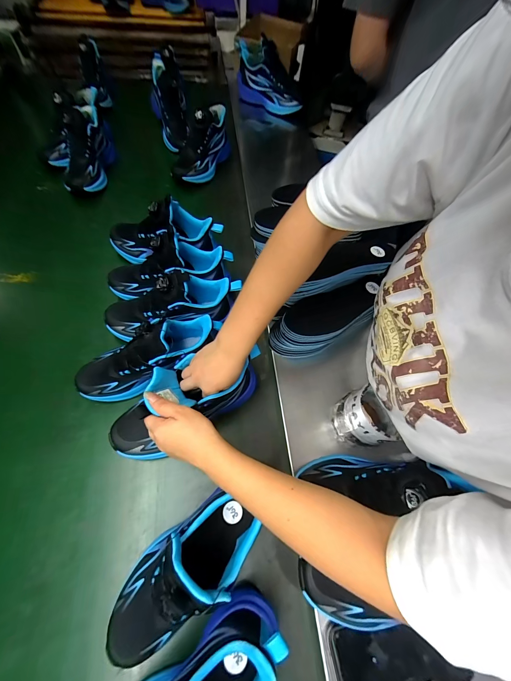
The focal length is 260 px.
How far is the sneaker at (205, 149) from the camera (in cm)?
71.3
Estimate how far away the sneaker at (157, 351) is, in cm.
43.3
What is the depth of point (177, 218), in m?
0.511
